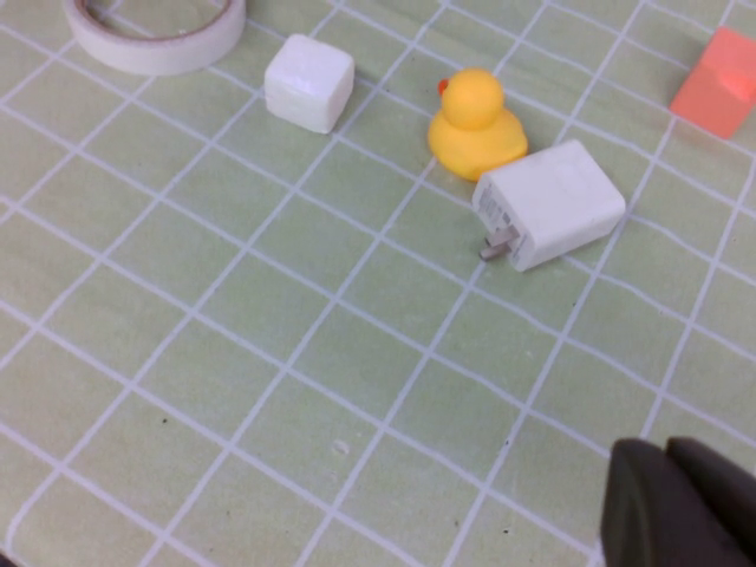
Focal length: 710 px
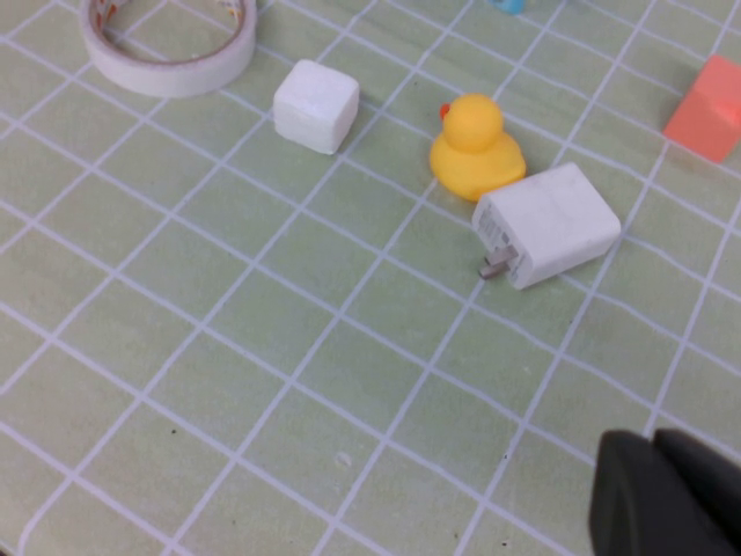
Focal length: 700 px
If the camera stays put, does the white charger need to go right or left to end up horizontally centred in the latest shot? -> left
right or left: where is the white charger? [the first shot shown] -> right
